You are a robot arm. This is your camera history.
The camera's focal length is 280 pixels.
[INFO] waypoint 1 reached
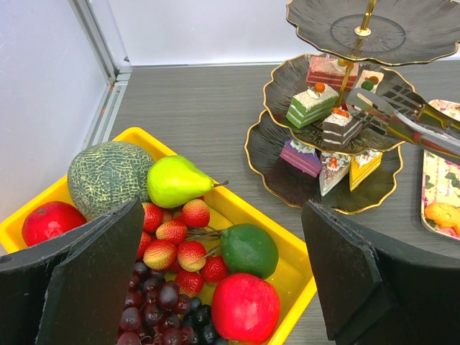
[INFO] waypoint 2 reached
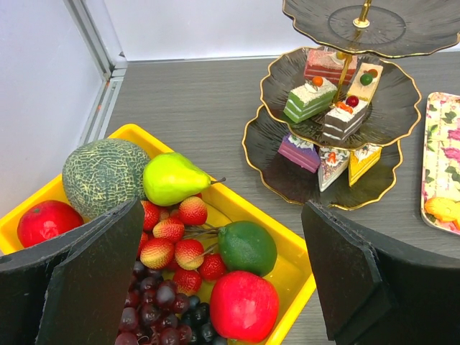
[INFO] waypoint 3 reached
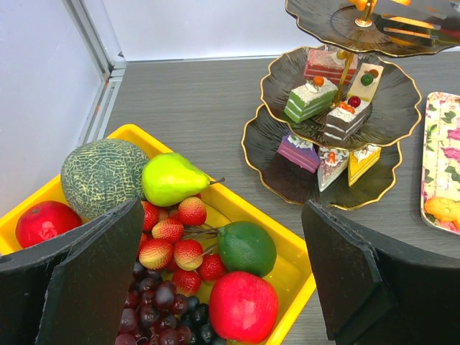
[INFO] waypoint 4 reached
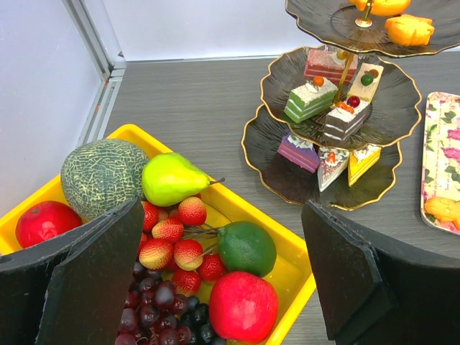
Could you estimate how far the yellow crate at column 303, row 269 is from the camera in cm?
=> 36.2
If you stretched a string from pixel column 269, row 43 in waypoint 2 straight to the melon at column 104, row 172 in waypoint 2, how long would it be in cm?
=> 49.1
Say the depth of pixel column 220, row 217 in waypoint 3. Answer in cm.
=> 42.2
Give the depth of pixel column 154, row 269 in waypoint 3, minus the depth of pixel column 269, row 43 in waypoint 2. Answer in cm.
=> -32.0
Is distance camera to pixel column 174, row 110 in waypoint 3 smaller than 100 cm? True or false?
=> True.
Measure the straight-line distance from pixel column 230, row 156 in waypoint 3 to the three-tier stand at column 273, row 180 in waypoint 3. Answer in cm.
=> 9.9
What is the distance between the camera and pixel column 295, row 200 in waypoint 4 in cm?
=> 39.7
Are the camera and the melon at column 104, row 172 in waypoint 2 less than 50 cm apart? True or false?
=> True.
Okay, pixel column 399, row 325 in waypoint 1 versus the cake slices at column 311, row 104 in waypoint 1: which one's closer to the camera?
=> pixel column 399, row 325 in waypoint 1
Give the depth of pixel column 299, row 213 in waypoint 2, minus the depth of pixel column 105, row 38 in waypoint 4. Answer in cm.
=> -20.8
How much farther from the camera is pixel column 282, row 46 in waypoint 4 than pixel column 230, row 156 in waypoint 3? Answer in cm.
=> 16.2
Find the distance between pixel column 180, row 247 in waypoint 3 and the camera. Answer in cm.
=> 34.2
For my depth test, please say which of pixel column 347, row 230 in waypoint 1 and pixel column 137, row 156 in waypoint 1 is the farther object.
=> pixel column 137, row 156 in waypoint 1
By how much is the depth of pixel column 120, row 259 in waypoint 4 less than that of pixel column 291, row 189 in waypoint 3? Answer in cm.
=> 31.0
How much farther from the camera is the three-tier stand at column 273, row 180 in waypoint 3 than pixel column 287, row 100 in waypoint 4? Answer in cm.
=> 5.7
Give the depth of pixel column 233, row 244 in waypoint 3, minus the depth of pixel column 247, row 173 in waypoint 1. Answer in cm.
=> -15.2
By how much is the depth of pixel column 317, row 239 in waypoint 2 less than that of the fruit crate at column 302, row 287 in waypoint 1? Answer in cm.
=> 21.8
